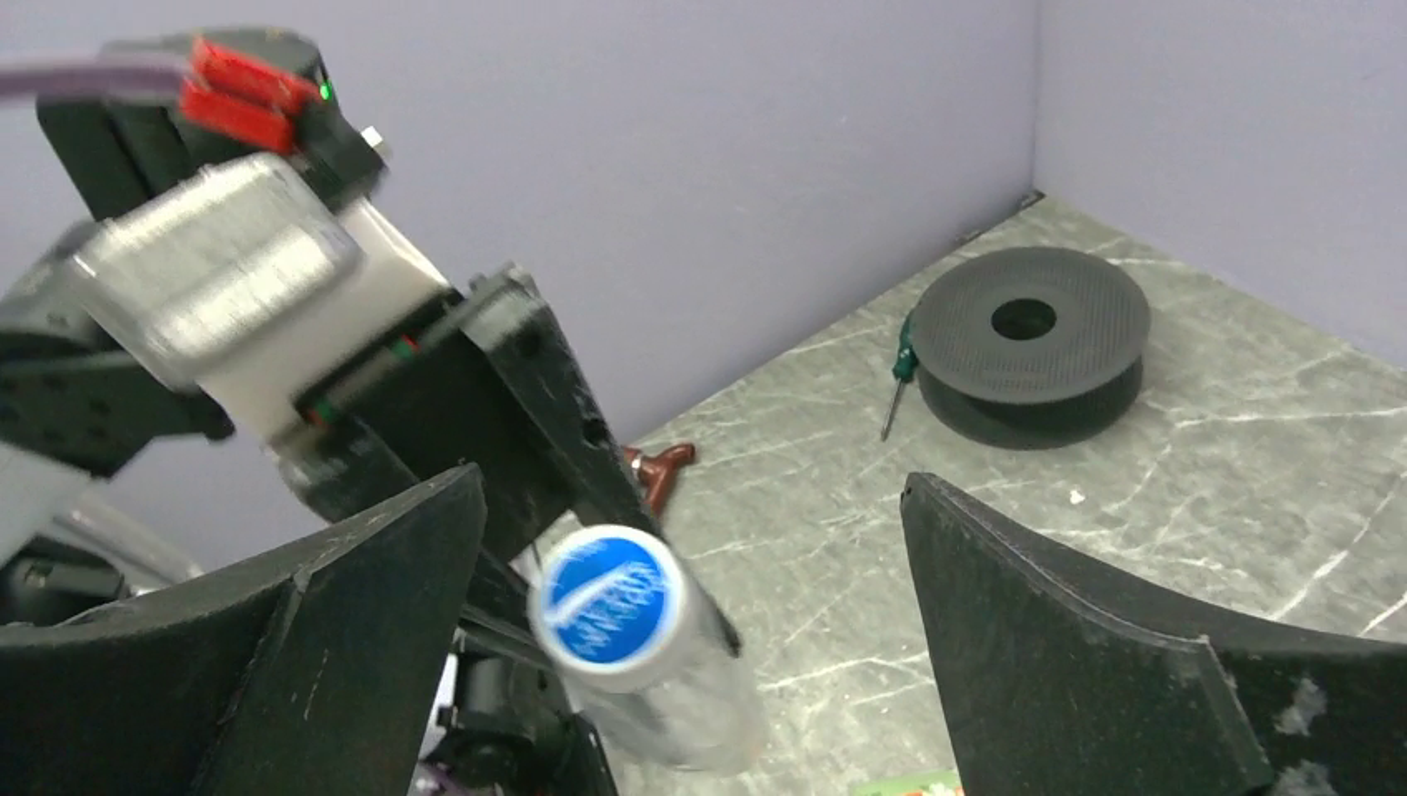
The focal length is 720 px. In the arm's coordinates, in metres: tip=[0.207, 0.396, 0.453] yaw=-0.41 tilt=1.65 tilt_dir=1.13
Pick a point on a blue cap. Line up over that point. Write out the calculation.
Blue cap: at (608, 596)
Going straight down, the gripper lands: below the picture
Offset right in the picture ≈ -0.017 m
Offset up in the picture ≈ -0.021 m, after correcting for the viewing angle (in raw pixels, the point is above the landing spot)
Picture right, in the arm's axes = (cos(yaw), sin(yaw)) = (cos(-0.41), sin(-0.41)) = (0.917, -0.399)
Picture up, in the arm's axes = (-sin(yaw), cos(yaw)) = (0.399, 0.917)
Move = offset right · picture right + offset up · picture up = -0.017 · (0.917, -0.399) + (-0.021) · (0.399, 0.917) = (-0.024, -0.012) m
Target = tip + move = (0.207, 0.396) + (-0.024, -0.012) = (0.183, 0.384) m
Length of the move = √((-0.024)² + (-0.012)²) = 0.027 m
Already lined up (within 0.02 m)? 0.027 ≥ 0.02, so no
